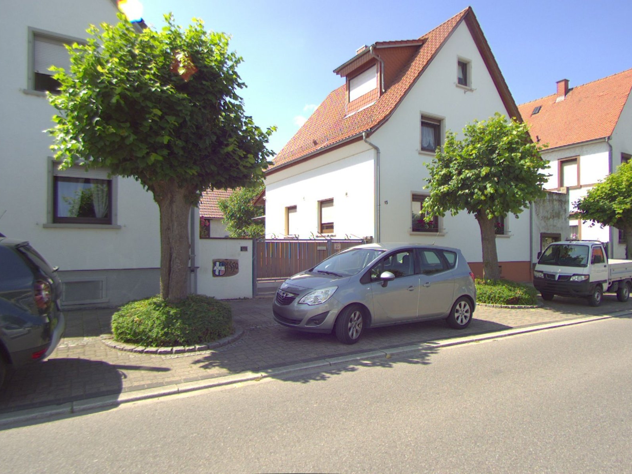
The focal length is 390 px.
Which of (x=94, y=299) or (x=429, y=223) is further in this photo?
(x=429, y=223)

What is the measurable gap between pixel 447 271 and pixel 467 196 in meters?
3.86

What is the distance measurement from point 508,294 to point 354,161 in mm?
6541

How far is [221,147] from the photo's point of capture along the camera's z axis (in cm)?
617

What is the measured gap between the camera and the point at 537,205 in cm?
1867

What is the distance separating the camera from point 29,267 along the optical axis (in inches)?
153

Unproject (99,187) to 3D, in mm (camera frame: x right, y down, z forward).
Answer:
(-5277, -1172, 9276)

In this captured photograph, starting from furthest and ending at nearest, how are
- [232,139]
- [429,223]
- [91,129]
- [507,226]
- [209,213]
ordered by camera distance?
[209,213], [507,226], [429,223], [232,139], [91,129]

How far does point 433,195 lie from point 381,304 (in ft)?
18.0

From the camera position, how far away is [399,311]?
6.84 meters

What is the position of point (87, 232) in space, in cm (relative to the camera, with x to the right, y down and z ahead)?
(-523, -10, 867)

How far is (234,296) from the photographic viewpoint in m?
10.6

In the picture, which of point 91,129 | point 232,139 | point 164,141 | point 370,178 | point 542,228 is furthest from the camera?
point 542,228

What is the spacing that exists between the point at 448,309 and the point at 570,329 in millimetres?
2288

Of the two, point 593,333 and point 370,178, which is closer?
point 593,333

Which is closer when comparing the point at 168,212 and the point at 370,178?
the point at 168,212

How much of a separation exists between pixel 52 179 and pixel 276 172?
37.4 feet

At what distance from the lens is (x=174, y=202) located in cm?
630

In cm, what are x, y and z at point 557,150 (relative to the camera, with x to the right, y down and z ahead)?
(1462, -503, 2418)

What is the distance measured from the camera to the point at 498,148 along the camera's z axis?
32.3ft

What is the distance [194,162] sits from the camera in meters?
6.25

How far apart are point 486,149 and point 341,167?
5.51m

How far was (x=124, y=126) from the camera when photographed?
523cm
